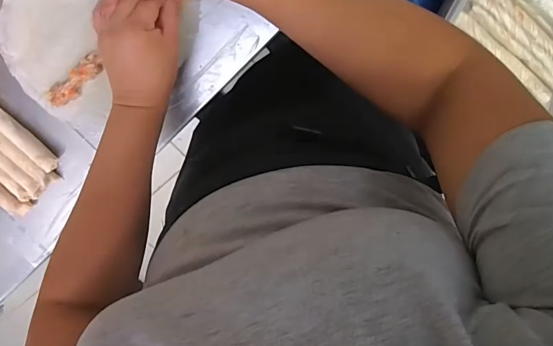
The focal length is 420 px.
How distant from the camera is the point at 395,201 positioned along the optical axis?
0.300m

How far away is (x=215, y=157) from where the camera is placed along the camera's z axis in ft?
1.329

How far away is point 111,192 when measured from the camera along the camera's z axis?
13.59 inches

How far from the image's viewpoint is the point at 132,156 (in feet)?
1.183

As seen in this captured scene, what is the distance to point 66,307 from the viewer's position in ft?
1.052

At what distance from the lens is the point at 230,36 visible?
41.2 cm

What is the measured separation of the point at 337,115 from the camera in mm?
437

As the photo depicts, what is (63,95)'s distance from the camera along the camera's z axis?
17.20 inches

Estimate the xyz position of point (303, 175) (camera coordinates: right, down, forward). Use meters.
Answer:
(0.020, 0.002, 0.318)

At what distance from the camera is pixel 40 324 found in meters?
0.307
